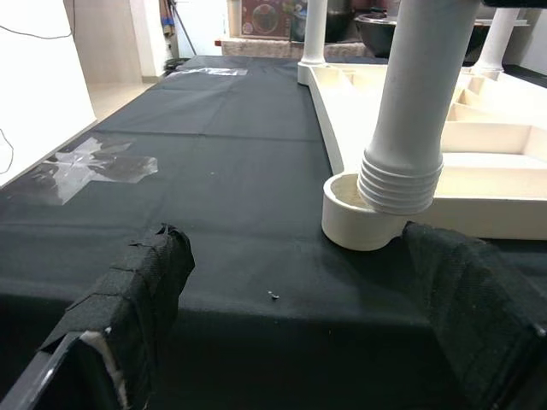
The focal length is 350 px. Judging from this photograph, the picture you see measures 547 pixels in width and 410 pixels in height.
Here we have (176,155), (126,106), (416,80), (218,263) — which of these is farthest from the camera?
(126,106)

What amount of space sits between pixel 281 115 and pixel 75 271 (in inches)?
13.74

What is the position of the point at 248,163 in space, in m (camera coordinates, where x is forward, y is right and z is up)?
(0.362, -0.032, 0.045)

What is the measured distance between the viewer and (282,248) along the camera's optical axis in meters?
0.242

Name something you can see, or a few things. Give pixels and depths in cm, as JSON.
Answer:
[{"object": "round socket", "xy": [359, 224], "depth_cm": 22.4}]

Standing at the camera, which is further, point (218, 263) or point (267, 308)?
point (218, 263)

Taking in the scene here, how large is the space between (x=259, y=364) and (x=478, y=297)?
0.148 metres

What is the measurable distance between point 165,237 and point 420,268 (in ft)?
0.225

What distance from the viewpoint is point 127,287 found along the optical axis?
6.9cm

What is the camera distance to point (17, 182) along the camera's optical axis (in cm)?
31.7

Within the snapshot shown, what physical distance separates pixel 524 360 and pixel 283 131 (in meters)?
0.403

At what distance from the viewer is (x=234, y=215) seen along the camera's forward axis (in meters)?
0.279

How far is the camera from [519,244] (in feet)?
0.784

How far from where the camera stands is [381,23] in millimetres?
930

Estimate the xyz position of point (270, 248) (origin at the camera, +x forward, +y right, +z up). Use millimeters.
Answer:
(243, -6, -28)

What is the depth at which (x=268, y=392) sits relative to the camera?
20.1 cm

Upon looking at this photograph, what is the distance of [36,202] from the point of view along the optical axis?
28.8 centimetres

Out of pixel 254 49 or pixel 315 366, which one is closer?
pixel 315 366
